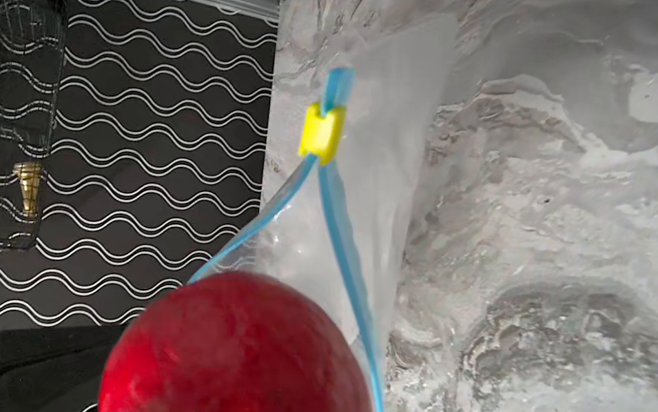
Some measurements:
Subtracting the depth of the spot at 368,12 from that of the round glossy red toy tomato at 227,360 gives -37 centimeters.
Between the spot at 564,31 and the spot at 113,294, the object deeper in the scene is the spot at 113,294.
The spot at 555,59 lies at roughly 29 centimeters from the camera.
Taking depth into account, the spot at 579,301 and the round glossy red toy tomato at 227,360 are 23 centimeters apart.
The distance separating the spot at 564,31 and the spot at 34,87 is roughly 58 centimeters.
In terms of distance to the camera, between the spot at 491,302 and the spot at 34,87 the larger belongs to the spot at 34,87.
